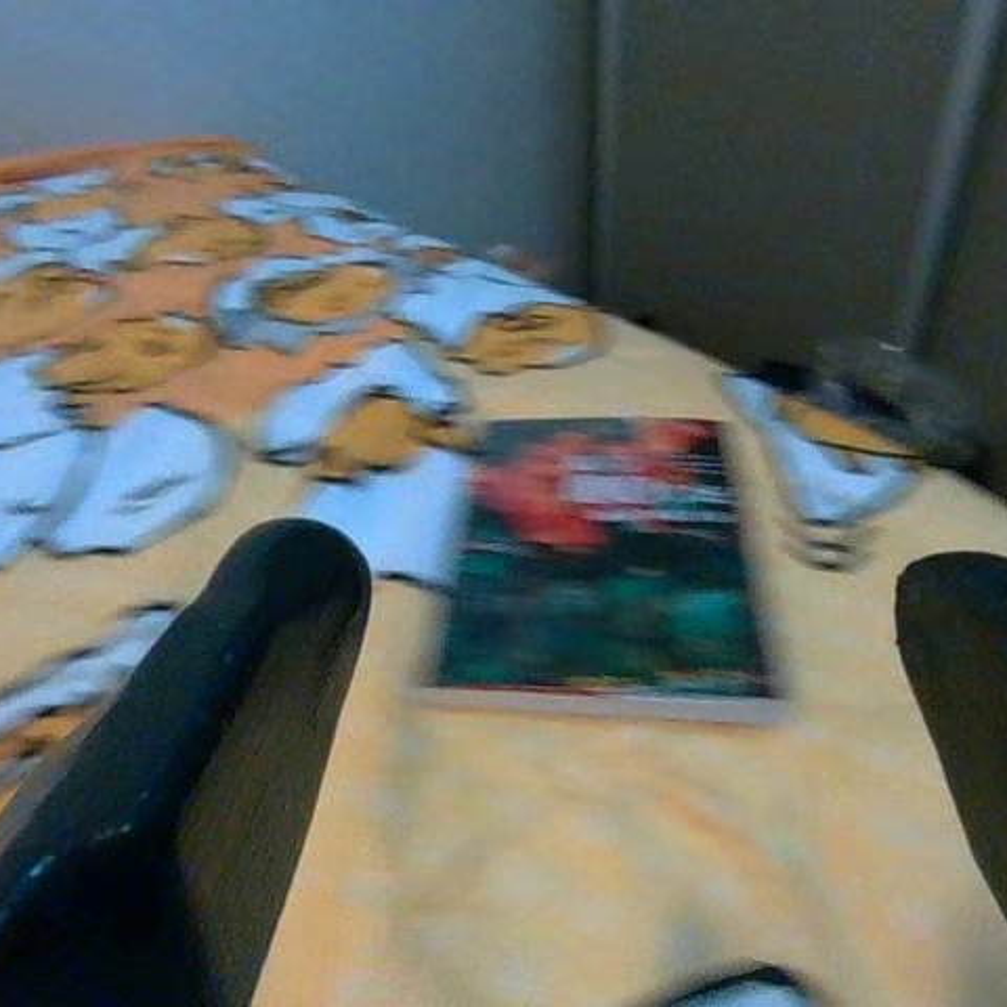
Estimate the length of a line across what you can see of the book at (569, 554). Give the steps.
True size ~ 13.1 cm
Edges: (458, 551), (745, 561)
Apparent size = sqrt((745 - 458)**2 + (561 - 551)**2) = 287 px
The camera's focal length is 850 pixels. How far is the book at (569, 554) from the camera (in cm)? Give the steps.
Depth = focal length * true size / apparent size = 850 * 13.1 / 287 = 38.8 cm
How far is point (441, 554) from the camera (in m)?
0.390
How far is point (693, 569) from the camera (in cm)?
38.2
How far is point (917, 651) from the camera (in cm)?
9.9
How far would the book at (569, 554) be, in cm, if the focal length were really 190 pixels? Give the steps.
Depth = focal length * true size / apparent size = 190 * 13.1 / 287 = 8.7 cm
